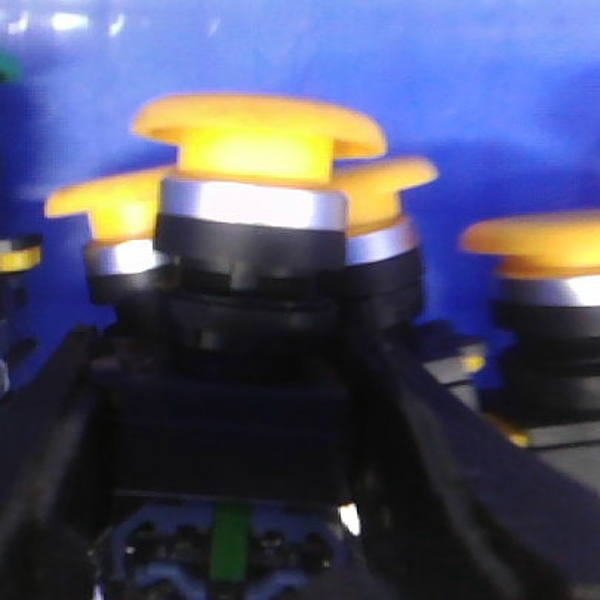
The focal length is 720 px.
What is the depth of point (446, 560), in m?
0.077
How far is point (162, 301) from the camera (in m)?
0.110
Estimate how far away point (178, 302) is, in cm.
10.7
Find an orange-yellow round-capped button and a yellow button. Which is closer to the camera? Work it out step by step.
Orange-yellow round-capped button: at (233, 137), depth: about 10.7 cm
Yellow button: at (553, 245), depth: about 13.4 cm
Compare the depths: 10.7 < 13.4
Closer: orange-yellow round-capped button
